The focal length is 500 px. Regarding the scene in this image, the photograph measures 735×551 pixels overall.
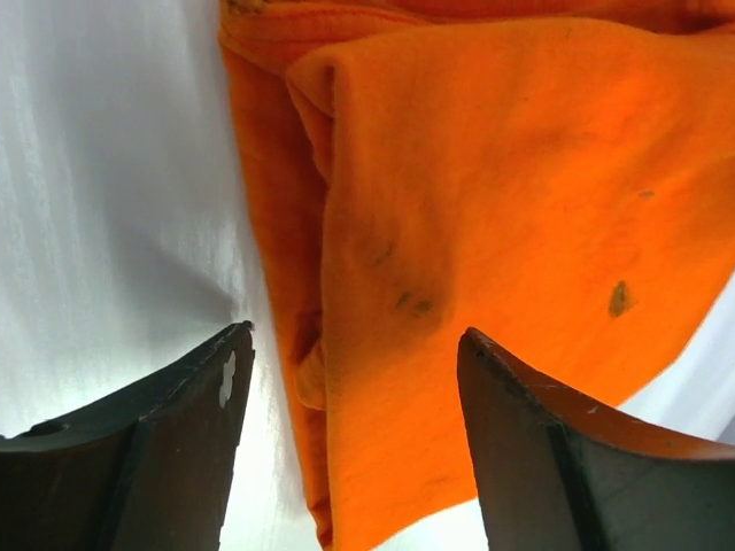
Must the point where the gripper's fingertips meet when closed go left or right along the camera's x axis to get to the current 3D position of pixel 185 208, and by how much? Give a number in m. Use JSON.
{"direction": "left", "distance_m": 0.042}

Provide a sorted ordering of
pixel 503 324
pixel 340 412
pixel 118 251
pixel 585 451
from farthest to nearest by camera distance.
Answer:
pixel 503 324 → pixel 340 412 → pixel 118 251 → pixel 585 451

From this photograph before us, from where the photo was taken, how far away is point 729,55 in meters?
0.157

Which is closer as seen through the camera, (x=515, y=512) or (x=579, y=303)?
(x=515, y=512)

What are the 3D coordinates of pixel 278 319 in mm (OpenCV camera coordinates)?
(-28, 14, 157)

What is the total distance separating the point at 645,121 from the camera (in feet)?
0.508

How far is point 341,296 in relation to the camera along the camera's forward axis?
5.29 inches

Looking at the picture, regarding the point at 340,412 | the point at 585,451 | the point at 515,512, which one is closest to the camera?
the point at 585,451

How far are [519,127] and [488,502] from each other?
95 mm

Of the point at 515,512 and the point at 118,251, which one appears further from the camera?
the point at 118,251

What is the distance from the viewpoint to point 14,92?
9.5 cm

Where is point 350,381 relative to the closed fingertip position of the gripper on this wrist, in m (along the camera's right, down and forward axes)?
(0.000, 0.014, 0.005)

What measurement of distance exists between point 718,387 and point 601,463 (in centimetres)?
59.9

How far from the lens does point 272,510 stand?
0.217 meters

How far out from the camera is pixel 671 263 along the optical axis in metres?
0.230

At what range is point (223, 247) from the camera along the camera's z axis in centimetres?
13.7

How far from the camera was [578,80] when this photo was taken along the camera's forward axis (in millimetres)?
133

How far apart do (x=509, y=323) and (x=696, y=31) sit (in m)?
0.120

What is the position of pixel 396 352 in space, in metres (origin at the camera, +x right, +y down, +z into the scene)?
(0.009, 0.025, 0.158)

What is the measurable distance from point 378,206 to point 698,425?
632mm

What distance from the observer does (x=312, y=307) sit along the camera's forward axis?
155 mm

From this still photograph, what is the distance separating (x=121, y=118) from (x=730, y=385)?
673mm

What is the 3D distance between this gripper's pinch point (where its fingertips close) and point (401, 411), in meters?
0.041

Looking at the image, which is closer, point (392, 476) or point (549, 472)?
point (549, 472)

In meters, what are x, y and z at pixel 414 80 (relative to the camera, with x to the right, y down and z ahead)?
(0.010, -0.043, 0.109)

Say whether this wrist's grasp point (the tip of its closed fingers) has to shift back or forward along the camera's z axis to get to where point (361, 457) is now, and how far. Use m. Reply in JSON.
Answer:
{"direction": "forward", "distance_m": 0.026}

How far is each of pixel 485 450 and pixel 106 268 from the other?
0.339 ft
